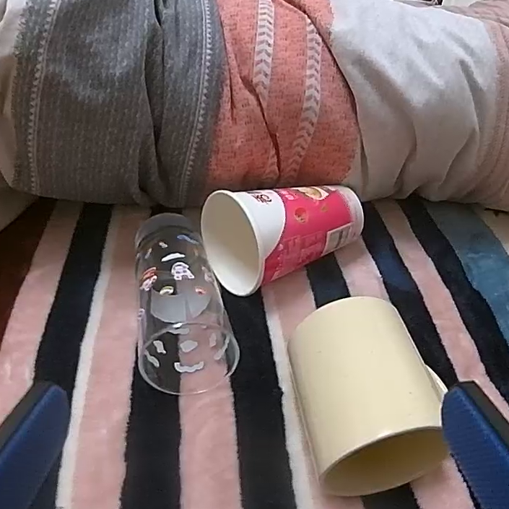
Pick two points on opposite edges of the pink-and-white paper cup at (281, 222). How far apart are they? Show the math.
Physical size ≈ 6.6 cm
Edge pixels: (280, 189), (285, 276)
Size in the image = sqrt((285 - 280)^2 + (276 - 189)^2) = 87 px
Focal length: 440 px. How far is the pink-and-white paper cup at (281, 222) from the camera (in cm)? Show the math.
Depth = focal length * physical size / size in the image = 440 * 6.6 / 87 = 33.4 cm
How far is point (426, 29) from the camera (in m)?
0.341
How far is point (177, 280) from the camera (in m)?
0.280
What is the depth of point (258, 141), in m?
0.356
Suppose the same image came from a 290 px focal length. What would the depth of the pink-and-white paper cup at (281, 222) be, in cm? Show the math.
Depth = focal length * physical size / size in the image = 290 * 6.6 / 87 = 22.0 cm
